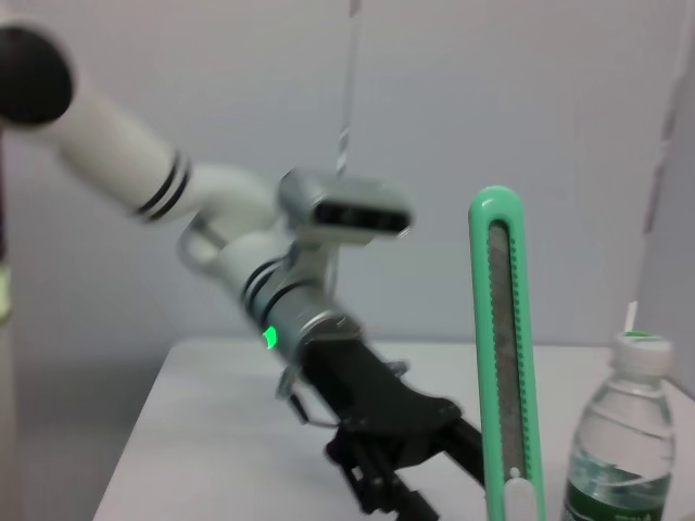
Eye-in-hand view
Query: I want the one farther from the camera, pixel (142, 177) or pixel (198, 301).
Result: Pixel (198, 301)
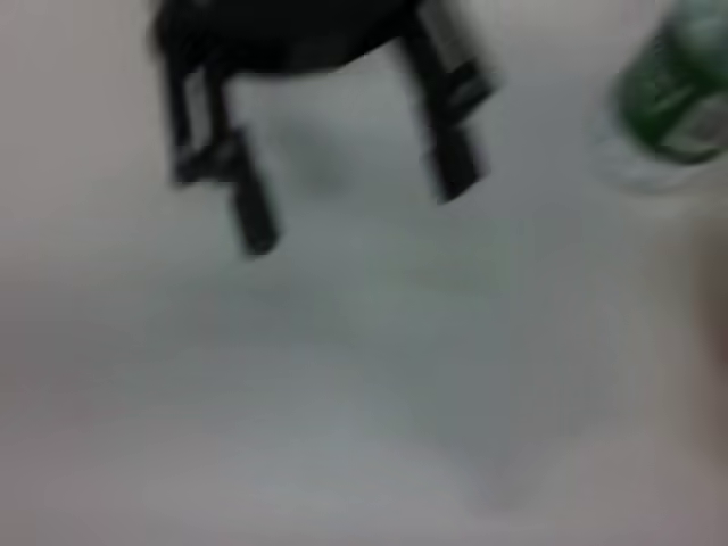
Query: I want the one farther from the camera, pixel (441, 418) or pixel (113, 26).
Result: Pixel (113, 26)
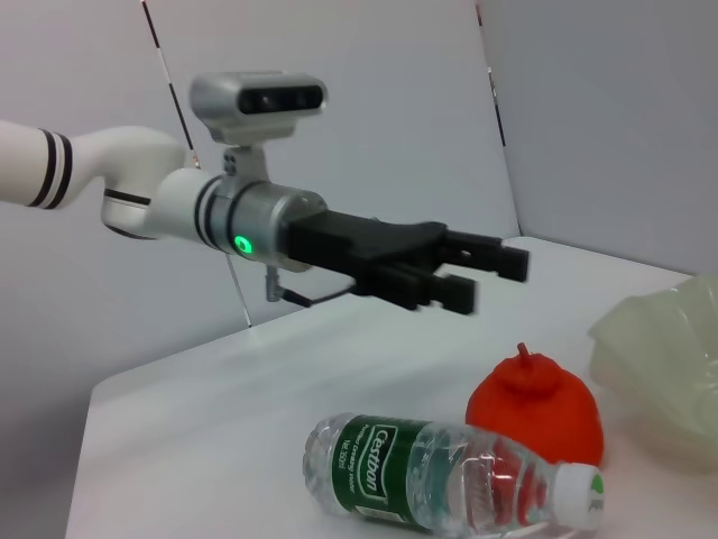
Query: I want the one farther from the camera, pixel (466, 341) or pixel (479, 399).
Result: Pixel (466, 341)
